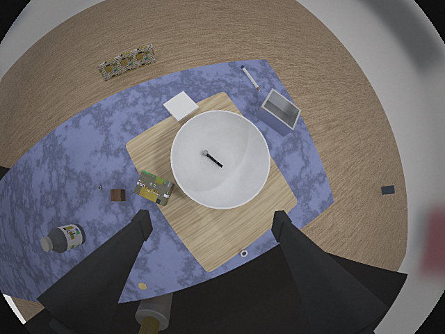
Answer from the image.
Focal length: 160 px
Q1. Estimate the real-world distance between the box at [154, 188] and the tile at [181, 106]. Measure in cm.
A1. 20

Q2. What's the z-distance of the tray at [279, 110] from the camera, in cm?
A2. 42

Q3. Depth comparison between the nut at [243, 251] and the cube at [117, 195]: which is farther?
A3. nut

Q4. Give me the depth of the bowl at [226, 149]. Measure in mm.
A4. 364

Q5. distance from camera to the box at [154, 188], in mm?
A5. 280

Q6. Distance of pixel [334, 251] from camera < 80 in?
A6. yes

